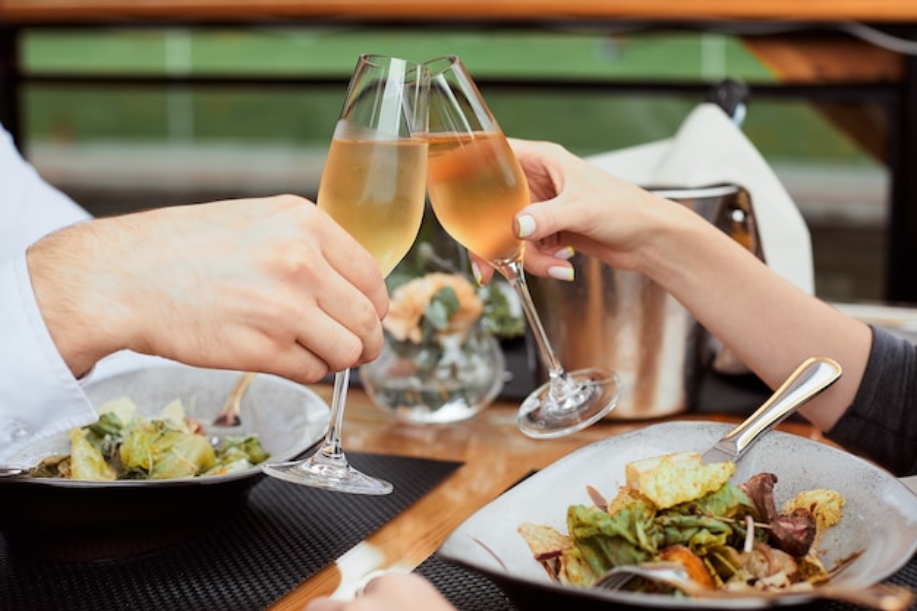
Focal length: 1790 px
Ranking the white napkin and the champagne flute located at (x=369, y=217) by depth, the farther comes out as the white napkin.
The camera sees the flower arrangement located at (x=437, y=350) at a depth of 122 cm.
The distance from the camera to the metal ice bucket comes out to 120 cm.
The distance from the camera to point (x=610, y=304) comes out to 120 cm.
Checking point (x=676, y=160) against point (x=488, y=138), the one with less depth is point (x=488, y=138).
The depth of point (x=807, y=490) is 94 cm.
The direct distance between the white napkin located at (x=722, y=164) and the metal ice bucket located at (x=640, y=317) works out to 15 cm.
